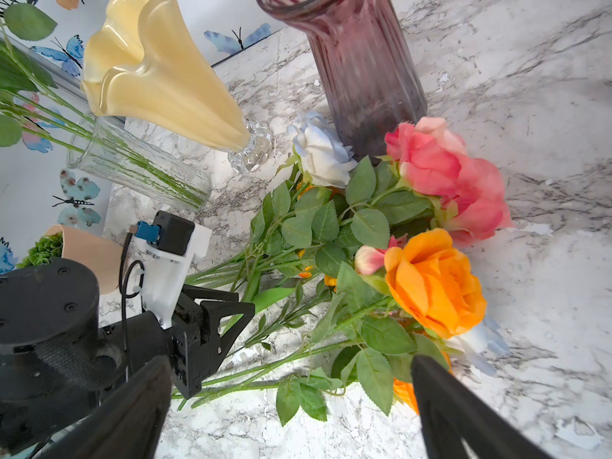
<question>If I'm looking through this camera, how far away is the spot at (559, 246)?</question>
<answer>roughly 249 millimetres</answer>
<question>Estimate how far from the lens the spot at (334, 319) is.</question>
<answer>roughly 261 millimetres</answer>
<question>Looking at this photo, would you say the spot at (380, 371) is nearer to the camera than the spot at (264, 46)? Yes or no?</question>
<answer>yes</answer>
